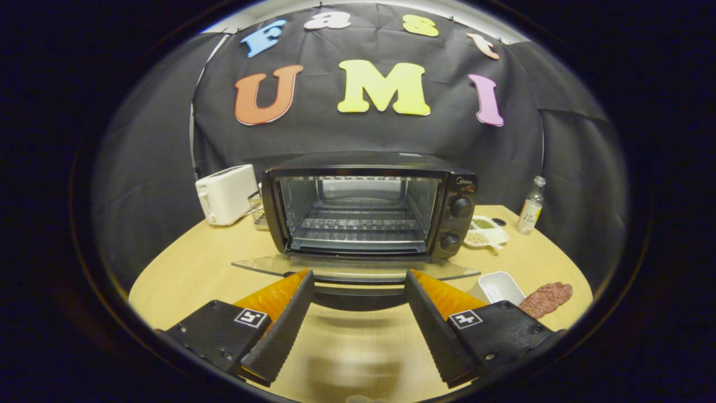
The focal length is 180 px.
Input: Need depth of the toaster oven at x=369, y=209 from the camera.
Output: The depth is 452 millimeters.
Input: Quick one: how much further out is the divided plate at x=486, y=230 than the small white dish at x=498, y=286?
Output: 183 millimeters behind.
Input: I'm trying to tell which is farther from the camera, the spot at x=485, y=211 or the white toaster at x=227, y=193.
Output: The spot at x=485, y=211 sits farther back.
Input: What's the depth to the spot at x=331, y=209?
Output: Roughly 436 millimeters.
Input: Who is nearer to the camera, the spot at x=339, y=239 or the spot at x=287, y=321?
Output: That would be the spot at x=287, y=321.
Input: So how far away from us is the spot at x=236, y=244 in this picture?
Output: Maybe 345 millimeters.
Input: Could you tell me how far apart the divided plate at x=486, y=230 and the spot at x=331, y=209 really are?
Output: About 412 millimeters, straight-line.
